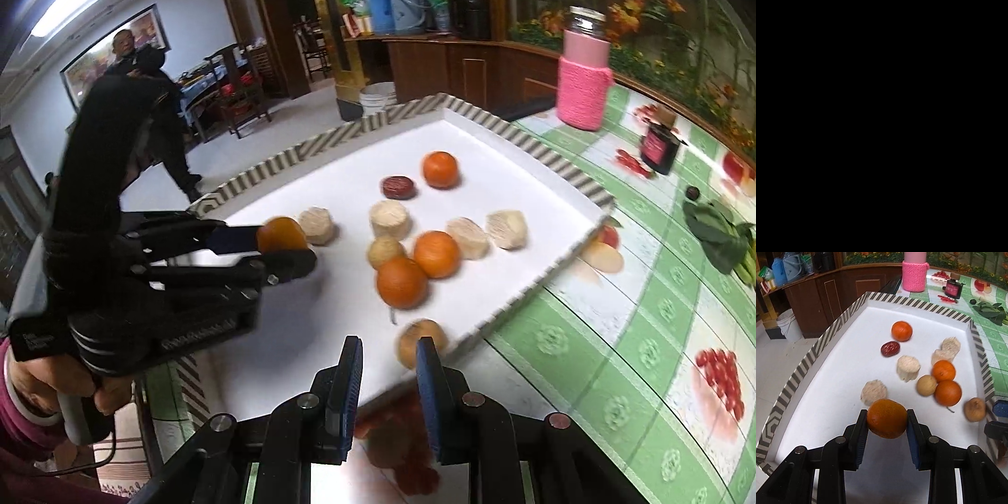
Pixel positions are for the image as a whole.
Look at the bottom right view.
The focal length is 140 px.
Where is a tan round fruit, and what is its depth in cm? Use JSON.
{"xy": [926, 385], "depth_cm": 14.8}
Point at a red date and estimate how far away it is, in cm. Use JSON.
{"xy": [890, 349], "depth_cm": 18.4}
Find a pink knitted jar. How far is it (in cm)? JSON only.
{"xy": [913, 276], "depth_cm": 33.4}
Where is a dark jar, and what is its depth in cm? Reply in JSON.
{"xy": [953, 290], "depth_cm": 34.8}
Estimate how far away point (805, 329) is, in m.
1.350
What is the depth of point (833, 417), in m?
0.139
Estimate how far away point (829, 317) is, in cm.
126.7
